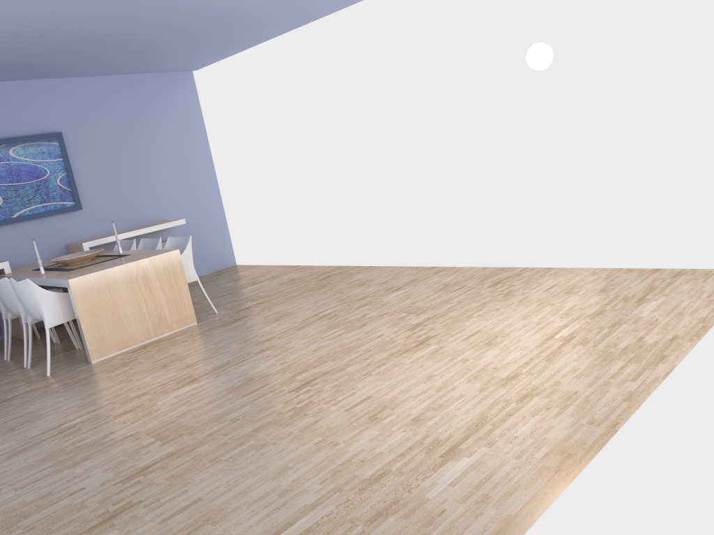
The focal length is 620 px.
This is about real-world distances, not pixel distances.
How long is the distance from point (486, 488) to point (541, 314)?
208 cm

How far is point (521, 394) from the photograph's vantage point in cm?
305

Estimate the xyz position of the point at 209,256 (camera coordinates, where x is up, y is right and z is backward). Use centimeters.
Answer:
(15, -202, -849)

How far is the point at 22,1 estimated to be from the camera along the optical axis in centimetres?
421

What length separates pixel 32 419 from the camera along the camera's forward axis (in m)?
4.01

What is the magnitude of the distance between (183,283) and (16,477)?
2625 mm

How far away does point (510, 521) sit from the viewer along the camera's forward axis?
2.11 meters

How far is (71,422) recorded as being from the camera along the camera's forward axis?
382 cm

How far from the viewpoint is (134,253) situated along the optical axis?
5.98m

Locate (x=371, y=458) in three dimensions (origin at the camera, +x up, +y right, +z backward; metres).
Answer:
(-0.84, 0.06, -2.70)

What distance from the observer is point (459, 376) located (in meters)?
3.41

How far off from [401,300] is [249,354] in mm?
1402

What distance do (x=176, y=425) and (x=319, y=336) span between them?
4.64 feet

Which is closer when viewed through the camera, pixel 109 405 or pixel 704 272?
pixel 109 405

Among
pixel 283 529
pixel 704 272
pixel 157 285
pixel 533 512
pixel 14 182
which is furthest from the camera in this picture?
pixel 14 182

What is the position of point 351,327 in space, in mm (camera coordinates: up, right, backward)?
(-455, -40, -4724)

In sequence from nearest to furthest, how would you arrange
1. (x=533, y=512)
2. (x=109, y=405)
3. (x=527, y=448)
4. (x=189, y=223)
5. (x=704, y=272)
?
(x=533, y=512), (x=527, y=448), (x=109, y=405), (x=704, y=272), (x=189, y=223)

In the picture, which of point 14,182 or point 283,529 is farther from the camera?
point 14,182

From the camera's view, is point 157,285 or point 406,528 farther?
point 157,285

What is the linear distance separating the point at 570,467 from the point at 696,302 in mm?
2059

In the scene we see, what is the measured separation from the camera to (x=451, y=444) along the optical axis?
2.70 metres

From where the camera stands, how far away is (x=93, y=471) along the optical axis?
10.1 feet

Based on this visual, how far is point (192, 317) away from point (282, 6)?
299cm
